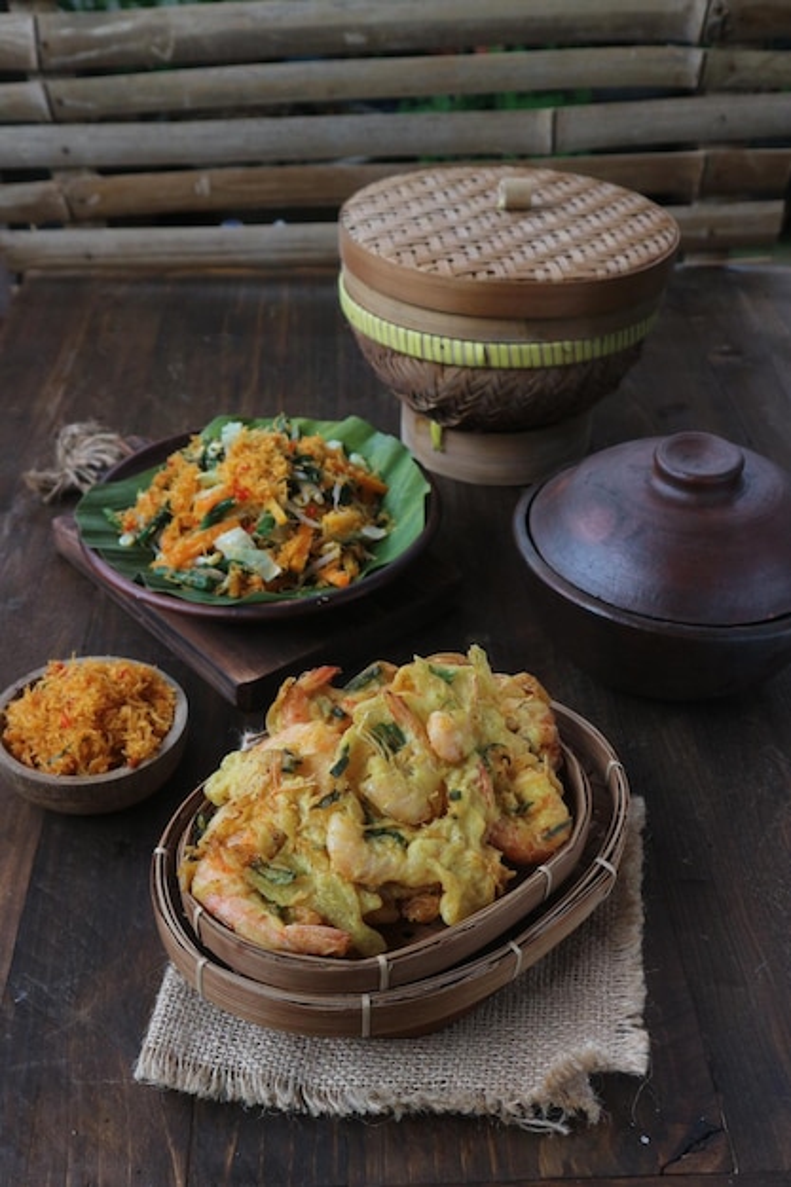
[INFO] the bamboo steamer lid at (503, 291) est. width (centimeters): 22.0
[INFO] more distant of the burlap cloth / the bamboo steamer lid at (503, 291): bamboo steamer lid
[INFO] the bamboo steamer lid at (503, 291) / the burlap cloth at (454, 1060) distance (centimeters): 50.2
